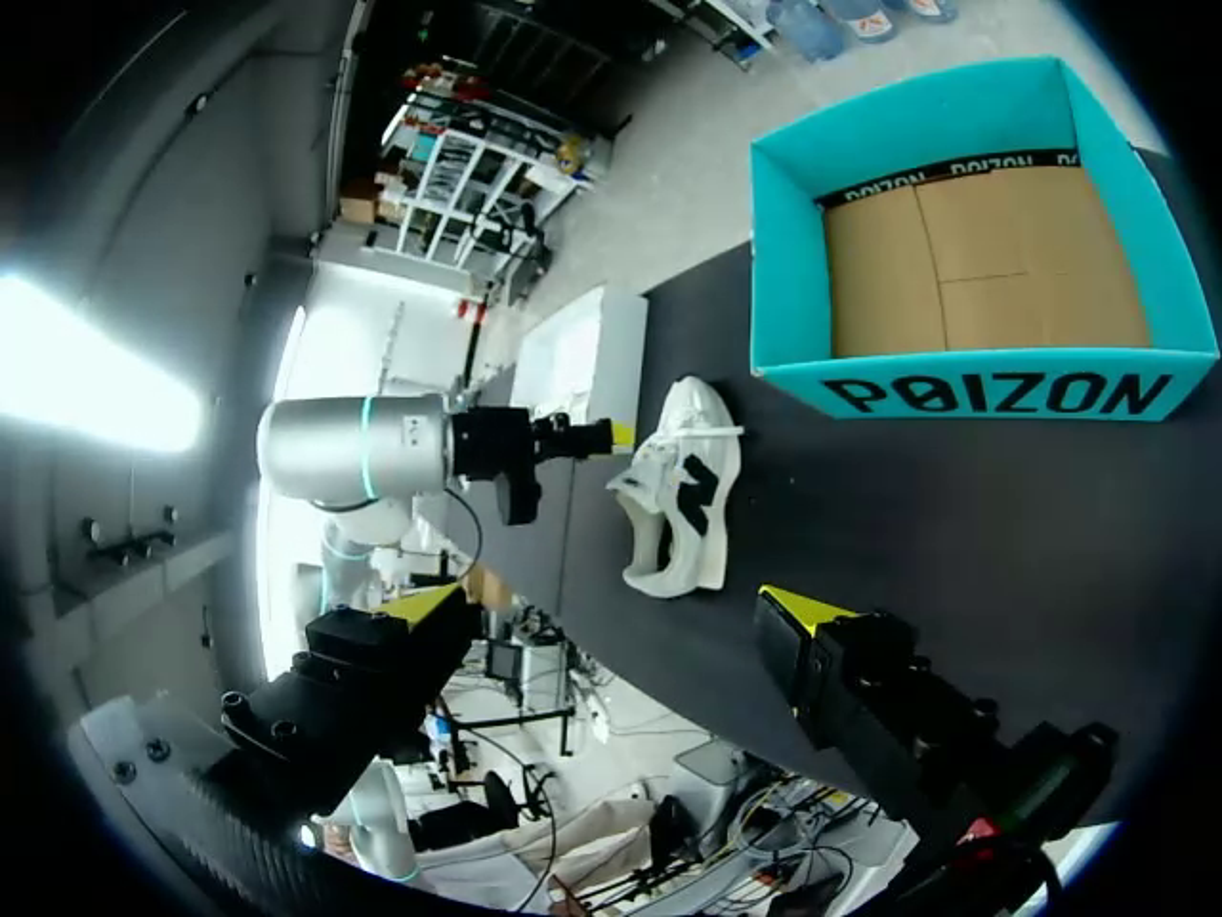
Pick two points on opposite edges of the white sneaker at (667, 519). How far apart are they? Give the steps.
True span: about 28.2 cm
Edges: (656, 597), (688, 378)
Span in pixels = sqrt((688 - 656)^2 + (597 - 378)^2) = 221 px
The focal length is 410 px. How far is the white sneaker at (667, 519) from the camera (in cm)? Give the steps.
Distance = focal length * true span / span in pixels = 410 * 28.2 / 221 = 52.3 cm
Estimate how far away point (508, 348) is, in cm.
400.0
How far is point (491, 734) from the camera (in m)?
2.747
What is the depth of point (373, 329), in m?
4.217
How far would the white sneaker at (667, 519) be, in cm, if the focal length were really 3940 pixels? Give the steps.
Distance = focal length * true span / span in pixels = 3940 * 28.2 / 221 = 502.8 cm
